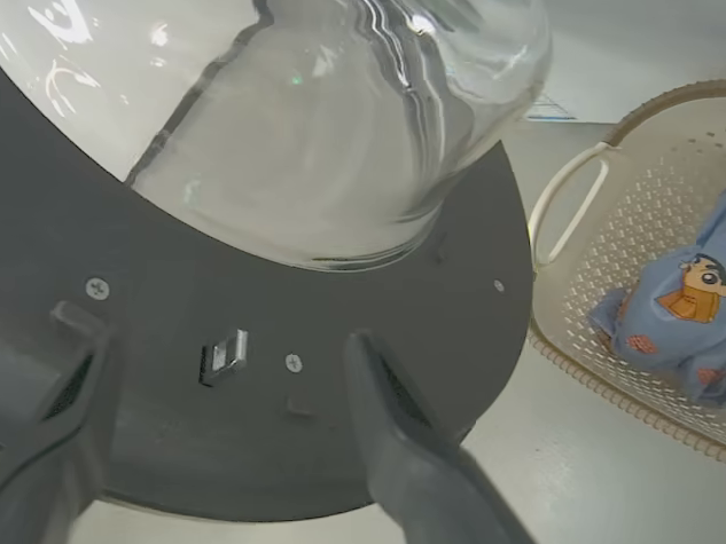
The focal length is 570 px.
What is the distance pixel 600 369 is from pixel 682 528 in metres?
0.15

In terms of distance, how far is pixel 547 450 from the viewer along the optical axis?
1.976 ft

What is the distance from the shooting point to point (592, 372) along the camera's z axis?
449 millimetres

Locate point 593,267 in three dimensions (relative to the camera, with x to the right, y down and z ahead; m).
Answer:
(0.190, -0.004, 0.543)

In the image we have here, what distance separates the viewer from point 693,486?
20.08 inches

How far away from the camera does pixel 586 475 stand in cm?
56.8

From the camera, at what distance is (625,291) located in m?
0.56

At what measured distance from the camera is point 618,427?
567mm

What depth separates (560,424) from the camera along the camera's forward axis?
60.5 centimetres

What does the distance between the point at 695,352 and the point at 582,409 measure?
0.487 ft

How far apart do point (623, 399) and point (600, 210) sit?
0.575 ft

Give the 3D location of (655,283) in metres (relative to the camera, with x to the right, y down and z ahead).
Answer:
(0.210, 0.008, 0.482)

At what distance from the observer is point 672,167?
53.4cm

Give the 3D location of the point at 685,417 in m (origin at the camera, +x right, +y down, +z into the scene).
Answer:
(0.203, 0.094, 0.428)

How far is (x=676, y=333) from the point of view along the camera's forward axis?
18.52 inches
